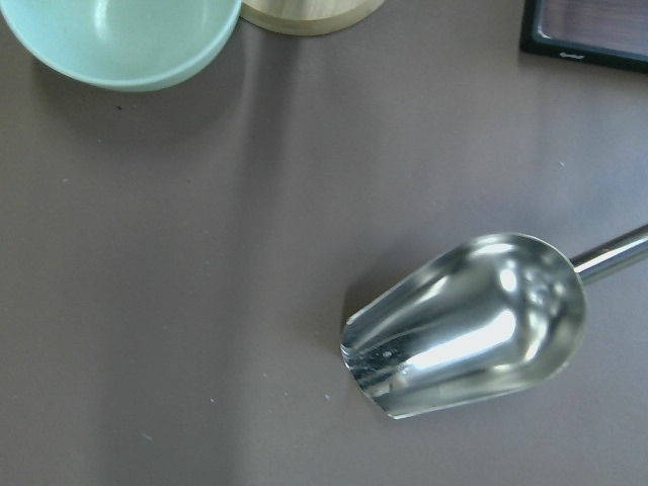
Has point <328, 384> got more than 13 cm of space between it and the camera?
yep
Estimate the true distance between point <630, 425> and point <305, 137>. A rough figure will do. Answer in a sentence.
Taking depth into account, point <630, 425> and point <305, 137> are 30 cm apart.
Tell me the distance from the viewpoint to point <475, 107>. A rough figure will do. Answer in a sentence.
The image puts point <475, 107> at a depth of 32 cm.
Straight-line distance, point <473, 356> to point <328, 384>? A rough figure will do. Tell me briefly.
Straight-line distance, point <473, 356> to point <328, 384>: 9 cm.
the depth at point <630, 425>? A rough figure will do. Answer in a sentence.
The range from the camera to point <630, 425> is 32 cm.
